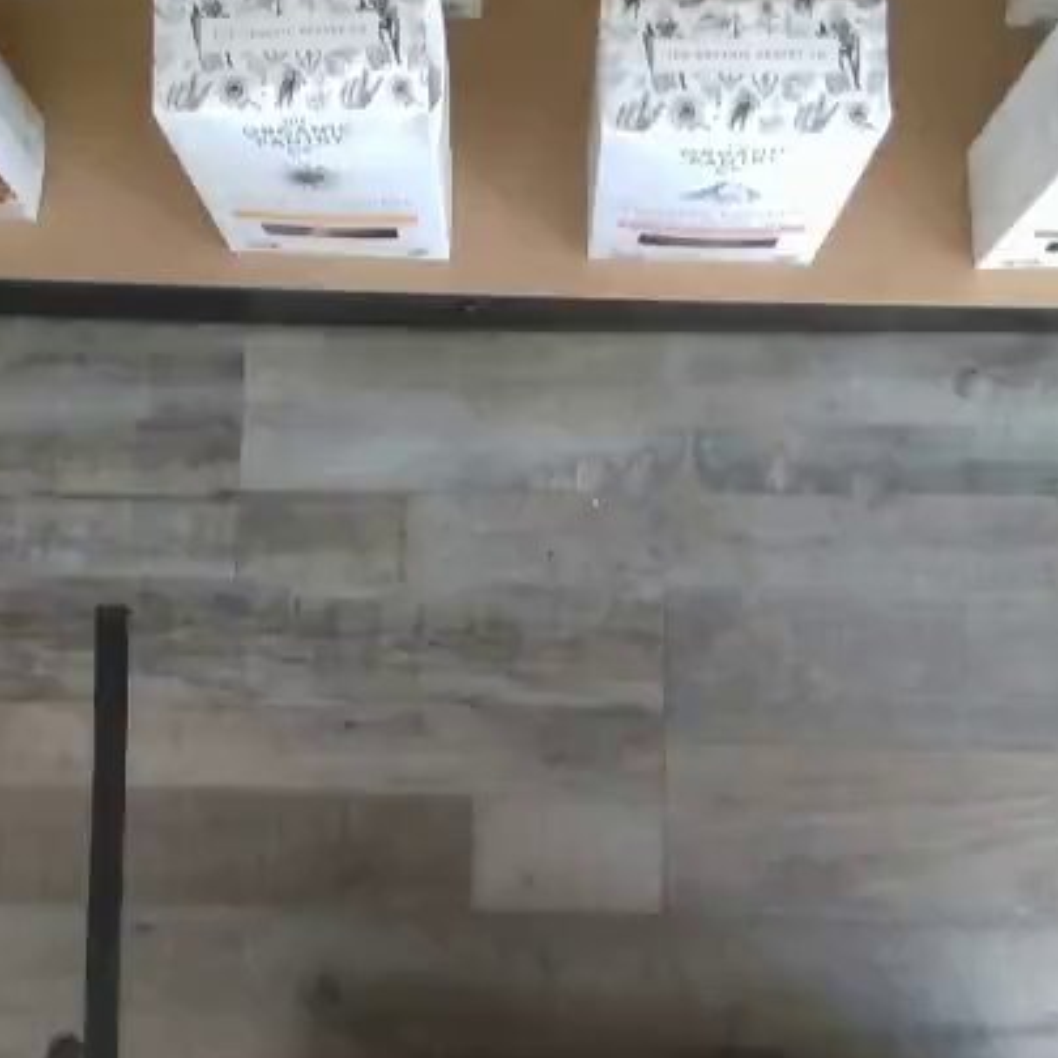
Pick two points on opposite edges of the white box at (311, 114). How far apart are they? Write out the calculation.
Physical span ≈ 12.5 cm
Edges: (155, 112), (447, 116)
Apparent span = √((447 - 155)² + (116 - 112)²) = 292 px
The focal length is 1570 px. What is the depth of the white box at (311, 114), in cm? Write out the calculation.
Depth = focal length · physical span / apparent span = 1570 · 12.5 / 292 = 67.2 cm
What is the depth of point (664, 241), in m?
0.81
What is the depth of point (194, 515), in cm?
91.0
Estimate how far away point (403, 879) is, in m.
0.88
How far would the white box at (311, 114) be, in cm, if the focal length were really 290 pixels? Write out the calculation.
Depth = focal length · physical span / apparent span = 290 · 12.5 / 292 = 12.4 cm
